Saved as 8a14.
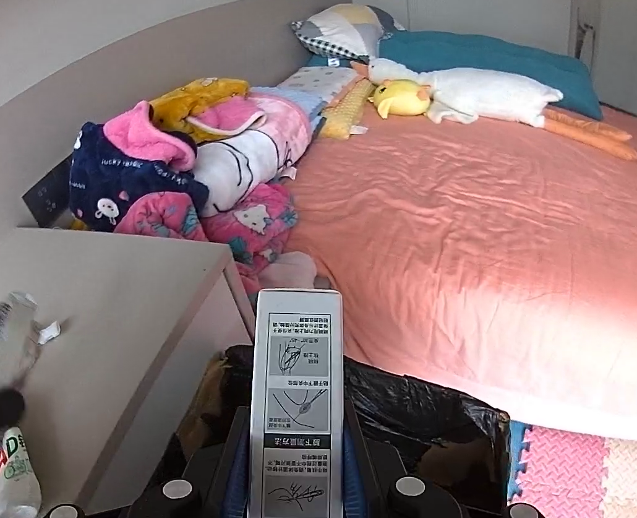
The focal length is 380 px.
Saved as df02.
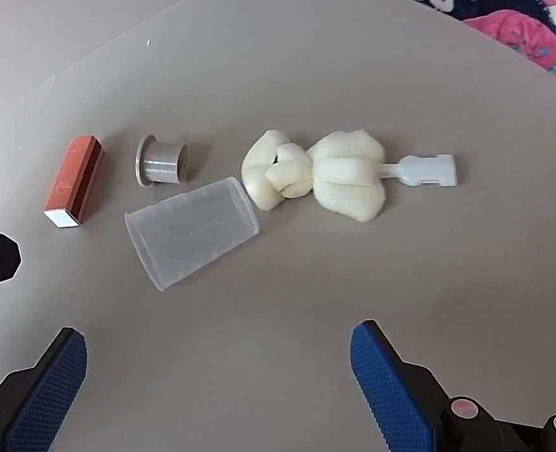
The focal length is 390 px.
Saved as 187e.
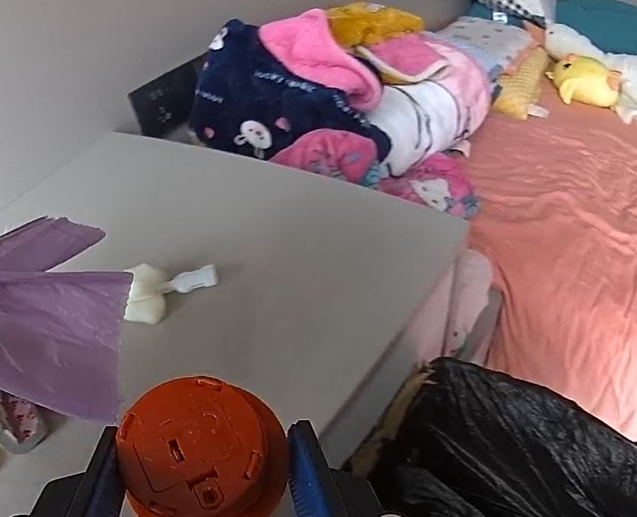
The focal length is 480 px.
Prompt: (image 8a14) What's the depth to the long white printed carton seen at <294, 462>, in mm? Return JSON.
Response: {"answer_mm": 94}

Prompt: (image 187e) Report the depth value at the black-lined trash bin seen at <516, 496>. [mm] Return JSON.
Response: {"answer_mm": 385}

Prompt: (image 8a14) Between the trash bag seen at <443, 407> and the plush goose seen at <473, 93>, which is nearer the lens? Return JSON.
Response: {"answer": "trash bag"}

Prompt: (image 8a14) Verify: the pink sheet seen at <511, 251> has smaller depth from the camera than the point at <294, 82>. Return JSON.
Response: {"answer": true}

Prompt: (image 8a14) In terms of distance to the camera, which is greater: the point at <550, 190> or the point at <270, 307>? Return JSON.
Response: {"answer": "point at <550, 190>"}

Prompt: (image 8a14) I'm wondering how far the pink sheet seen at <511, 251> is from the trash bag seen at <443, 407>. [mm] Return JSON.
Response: {"answer_mm": 543}

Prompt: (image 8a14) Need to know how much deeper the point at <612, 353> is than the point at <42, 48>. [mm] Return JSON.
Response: {"answer_mm": 97}

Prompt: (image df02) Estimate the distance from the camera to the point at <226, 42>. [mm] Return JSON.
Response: {"answer_mm": 313}

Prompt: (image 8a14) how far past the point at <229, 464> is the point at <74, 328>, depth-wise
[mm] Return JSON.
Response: {"answer_mm": 254}

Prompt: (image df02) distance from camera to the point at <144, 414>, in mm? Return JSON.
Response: {"answer_mm": 161}

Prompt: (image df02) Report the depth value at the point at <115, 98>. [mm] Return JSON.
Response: {"answer_mm": 300}

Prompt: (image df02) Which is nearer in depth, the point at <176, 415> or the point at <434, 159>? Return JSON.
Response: {"answer": "point at <176, 415>"}

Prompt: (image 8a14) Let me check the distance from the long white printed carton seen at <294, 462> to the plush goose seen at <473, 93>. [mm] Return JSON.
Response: {"answer_mm": 1439}

